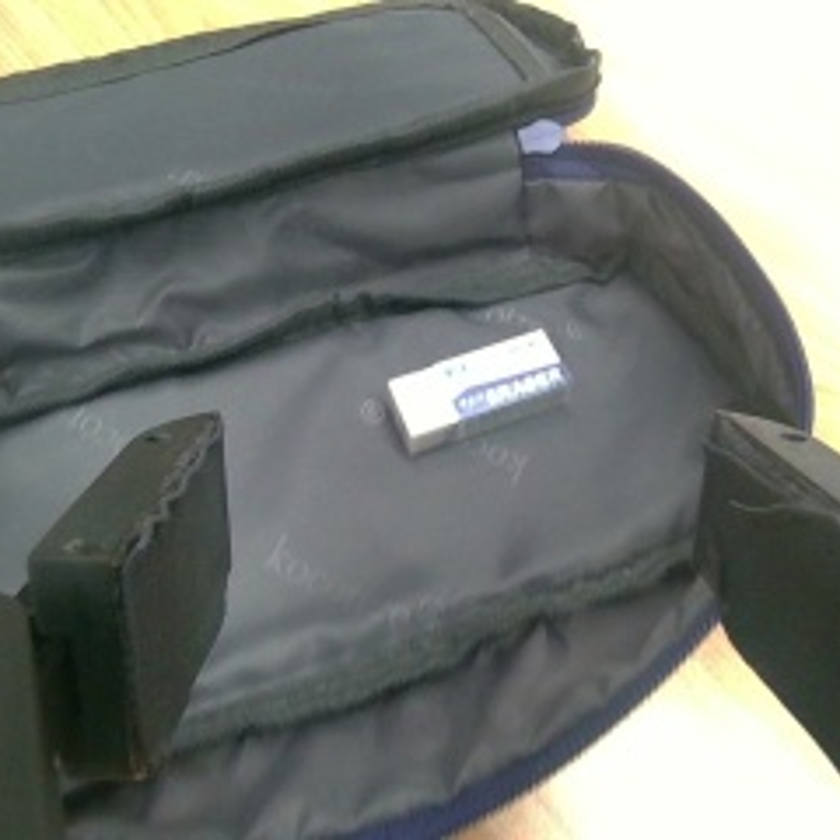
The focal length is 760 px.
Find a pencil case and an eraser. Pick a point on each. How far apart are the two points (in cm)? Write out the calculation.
Pencil case: pixel (232, 218), depth ≈ 20.2 cm
Eraser: pixel (484, 390), depth ≈ 18.7 cm
Offset across the image ≈ 8.0 cm
Depth offset = 20.2 - 18.7 = 1.5 cm
Total distance = √(offset across the image² + depth offset²) = √(8.0² + 1.5²) = 8.1 cm
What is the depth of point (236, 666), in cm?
16.0
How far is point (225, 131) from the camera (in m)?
0.21
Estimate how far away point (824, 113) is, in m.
0.27
